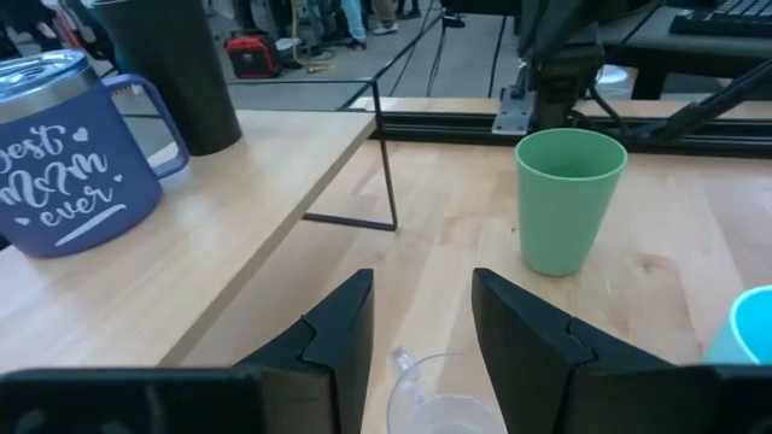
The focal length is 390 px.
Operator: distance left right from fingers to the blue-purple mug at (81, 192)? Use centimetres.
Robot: Roughly 20.7 centimetres left for the blue-purple mug at (81, 192).
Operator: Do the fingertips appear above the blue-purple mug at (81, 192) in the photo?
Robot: No.
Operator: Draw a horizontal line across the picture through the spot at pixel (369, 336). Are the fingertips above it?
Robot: Yes.
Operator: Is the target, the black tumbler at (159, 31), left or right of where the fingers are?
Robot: For the black tumbler at (159, 31), it's left.
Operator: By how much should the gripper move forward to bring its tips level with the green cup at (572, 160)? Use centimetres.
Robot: Around 25.6 centimetres forward.
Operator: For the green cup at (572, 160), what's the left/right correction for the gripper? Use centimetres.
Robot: 15.6 centimetres right, more or less.
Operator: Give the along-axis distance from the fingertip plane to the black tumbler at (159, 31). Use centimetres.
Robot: Roughly 22.4 centimetres.
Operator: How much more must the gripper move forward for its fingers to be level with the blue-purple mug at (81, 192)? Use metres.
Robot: 0.140 metres in the pointing direction.
